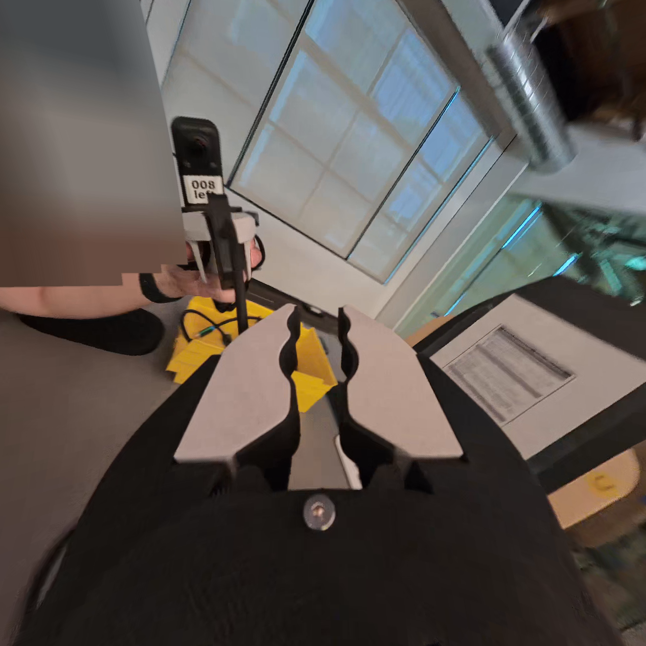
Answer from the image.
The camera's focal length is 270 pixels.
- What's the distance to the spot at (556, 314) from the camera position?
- 0.42 m
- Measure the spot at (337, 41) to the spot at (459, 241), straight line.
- 2.28 m
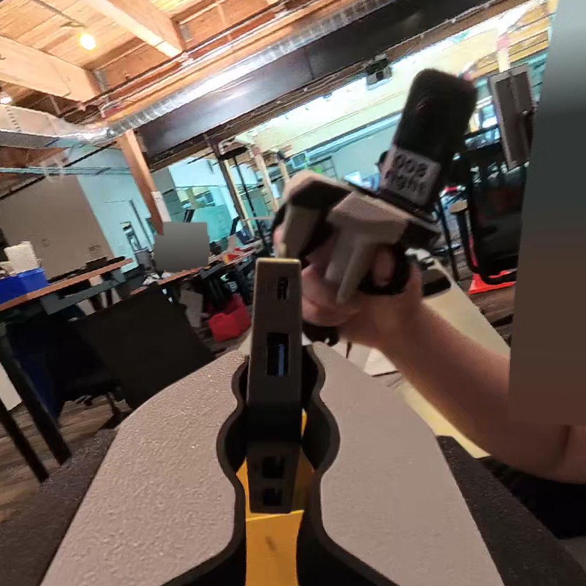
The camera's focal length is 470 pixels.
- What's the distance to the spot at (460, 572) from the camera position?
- 0.06 m
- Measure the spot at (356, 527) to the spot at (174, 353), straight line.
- 1.73 m
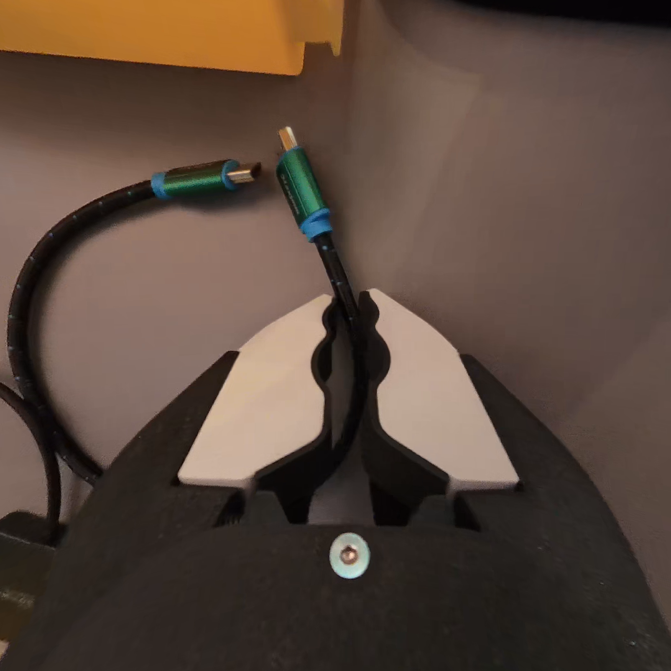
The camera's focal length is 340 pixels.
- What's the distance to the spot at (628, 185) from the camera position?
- 0.12 m
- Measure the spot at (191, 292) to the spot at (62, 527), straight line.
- 0.13 m
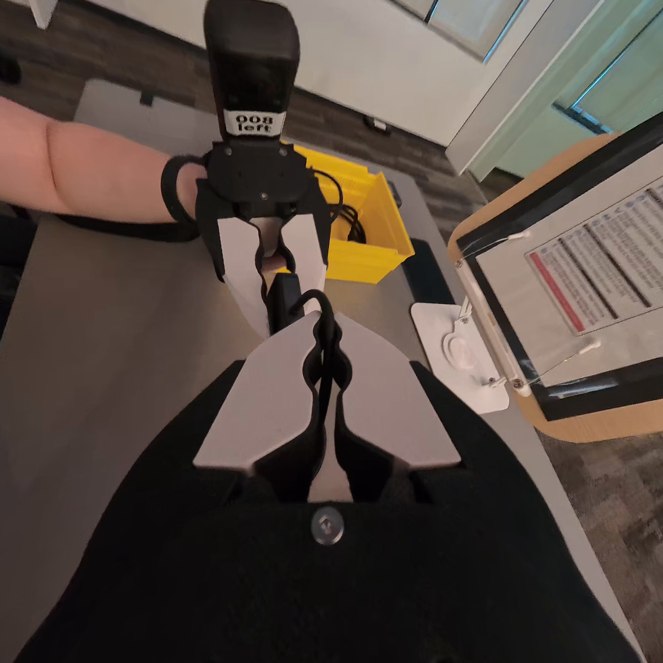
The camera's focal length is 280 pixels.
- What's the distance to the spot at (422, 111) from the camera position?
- 2.79 m
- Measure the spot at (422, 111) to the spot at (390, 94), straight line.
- 0.42 m
